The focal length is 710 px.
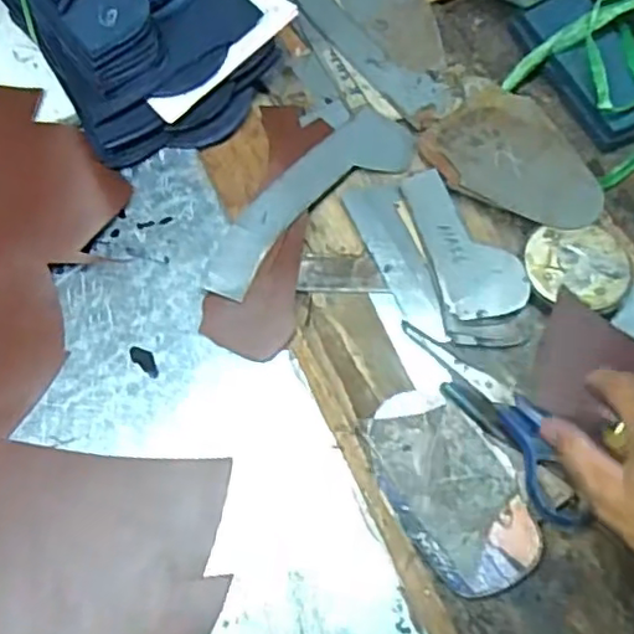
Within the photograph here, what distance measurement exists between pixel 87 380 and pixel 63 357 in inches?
1.02

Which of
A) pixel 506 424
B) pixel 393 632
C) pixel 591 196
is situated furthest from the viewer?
pixel 591 196

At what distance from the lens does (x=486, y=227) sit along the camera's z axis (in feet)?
1.903

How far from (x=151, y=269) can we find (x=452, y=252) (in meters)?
0.231

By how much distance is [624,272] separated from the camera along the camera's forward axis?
545 millimetres

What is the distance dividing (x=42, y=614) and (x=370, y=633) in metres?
0.201

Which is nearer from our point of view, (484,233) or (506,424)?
(506,424)

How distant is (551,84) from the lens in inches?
25.46

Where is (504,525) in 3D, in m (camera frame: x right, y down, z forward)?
(0.118, 0.132, 0.489)

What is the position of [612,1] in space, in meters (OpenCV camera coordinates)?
(0.245, -0.265, 0.600)

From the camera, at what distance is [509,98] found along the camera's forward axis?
611mm

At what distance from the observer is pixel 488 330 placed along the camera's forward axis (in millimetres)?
540

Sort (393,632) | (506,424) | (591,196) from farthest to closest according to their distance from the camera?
(591,196) > (506,424) > (393,632)

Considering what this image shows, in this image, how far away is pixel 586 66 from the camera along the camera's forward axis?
60.7cm

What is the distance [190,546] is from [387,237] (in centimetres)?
27.2

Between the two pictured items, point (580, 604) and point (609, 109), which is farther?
point (609, 109)

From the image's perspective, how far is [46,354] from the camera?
0.501 meters

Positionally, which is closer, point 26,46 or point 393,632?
point 393,632

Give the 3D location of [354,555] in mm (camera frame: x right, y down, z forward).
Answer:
(21, 147, 462)

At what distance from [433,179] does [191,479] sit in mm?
303

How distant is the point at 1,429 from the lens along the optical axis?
1.576 feet

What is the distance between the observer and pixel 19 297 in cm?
50.4

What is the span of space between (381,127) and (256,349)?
9.18 inches
